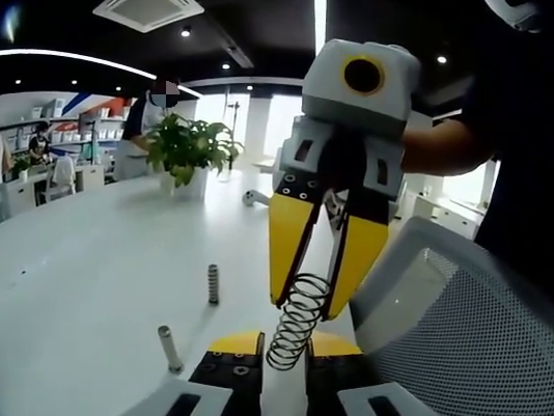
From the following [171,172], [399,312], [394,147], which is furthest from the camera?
[171,172]

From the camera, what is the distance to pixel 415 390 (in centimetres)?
12.1

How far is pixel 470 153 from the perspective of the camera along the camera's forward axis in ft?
0.841

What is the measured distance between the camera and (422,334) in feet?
0.556

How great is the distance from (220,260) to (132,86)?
5.661 metres

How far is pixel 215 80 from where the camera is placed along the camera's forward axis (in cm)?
460.3

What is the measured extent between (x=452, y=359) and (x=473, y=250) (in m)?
0.118

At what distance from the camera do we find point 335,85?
123 mm

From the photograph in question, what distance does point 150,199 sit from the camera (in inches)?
29.33

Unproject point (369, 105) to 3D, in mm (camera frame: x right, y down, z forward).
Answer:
(59, -69, 124)

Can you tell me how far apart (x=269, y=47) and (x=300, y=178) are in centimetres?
443.6

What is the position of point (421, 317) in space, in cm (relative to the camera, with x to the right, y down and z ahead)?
(16.6, 12.3, 18.8)

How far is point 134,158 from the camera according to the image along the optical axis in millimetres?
1210

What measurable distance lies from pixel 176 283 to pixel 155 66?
5505 millimetres

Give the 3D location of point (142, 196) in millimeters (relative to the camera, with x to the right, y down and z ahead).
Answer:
(-551, -59, 782)

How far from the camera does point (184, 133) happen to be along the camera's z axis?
699mm

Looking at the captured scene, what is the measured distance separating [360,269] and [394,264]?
0.240 meters

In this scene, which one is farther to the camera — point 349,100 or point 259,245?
point 259,245

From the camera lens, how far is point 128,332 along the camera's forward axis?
0.181 m

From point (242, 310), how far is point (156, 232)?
32.8cm

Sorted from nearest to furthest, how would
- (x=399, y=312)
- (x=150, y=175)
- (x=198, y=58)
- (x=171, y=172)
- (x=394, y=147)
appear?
1. (x=394, y=147)
2. (x=399, y=312)
3. (x=171, y=172)
4. (x=150, y=175)
5. (x=198, y=58)

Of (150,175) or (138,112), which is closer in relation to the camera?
(138,112)

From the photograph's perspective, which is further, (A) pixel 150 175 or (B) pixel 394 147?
(A) pixel 150 175
